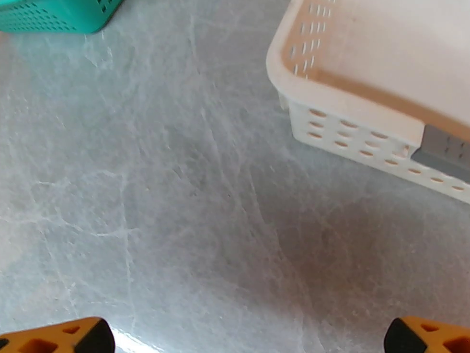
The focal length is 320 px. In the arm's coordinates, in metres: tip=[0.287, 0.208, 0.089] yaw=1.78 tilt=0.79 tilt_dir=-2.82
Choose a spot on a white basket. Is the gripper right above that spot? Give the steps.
White basket: pixel (405, 61)
Where the gripper would land: (264, 303)
Offset right in the image: about 0.107 m
Offset up in the image: about 0.152 m
Image right, in the arm's axes = (cos(yaw), sin(yaw)) = (cos(1.78), sin(1.78)) = (-0.208, 0.978)
Image up, in the arm's axes = (-sin(yaw), cos(yaw)) = (-0.978, -0.208)
Move = offset right * image right + offset up * image up = 0.107 * (-0.208, 0.978) + 0.152 * (-0.978, -0.208) = (-0.171, 0.073) m
New position = tip + move = (0.287, 0.208) + (-0.171, 0.073) = (0.116, 0.281) m
Length of the move = sqrt((-0.171)^2 + 0.073^2) = 0.186 m
Lined up (within 0.02 m)? 0.186 >= 0.02, so no
